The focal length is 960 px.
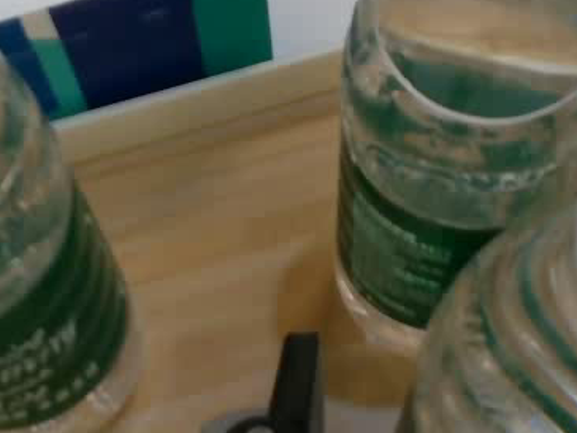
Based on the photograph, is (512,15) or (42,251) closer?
(512,15)

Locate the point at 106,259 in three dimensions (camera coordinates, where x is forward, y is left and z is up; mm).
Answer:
(252, 47, -11)

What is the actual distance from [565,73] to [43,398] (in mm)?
149

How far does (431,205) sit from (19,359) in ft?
0.321

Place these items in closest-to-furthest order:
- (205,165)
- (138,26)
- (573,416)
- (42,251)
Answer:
1. (573,416)
2. (42,251)
3. (138,26)
4. (205,165)

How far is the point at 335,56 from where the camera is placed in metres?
0.317

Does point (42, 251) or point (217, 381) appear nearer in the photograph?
point (42, 251)

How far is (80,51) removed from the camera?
293 mm

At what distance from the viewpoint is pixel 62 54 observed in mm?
292

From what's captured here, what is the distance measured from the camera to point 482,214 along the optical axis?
7.90 inches

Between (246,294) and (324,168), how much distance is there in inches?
2.00

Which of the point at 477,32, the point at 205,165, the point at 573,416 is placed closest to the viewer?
the point at 573,416

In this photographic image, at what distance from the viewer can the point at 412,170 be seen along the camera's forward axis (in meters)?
0.195

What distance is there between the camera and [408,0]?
0.171 m

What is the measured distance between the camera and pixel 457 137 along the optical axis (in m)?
0.181

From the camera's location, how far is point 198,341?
29.9 centimetres

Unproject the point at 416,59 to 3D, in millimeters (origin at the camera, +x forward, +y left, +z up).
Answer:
(174, -23, 29)

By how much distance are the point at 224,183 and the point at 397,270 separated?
0.344 ft

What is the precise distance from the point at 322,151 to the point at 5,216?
15.4 centimetres

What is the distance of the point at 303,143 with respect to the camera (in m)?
0.327

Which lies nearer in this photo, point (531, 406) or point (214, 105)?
point (531, 406)

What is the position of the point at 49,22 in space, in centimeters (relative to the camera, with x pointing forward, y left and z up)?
(27.8, 6.7, 5.5)
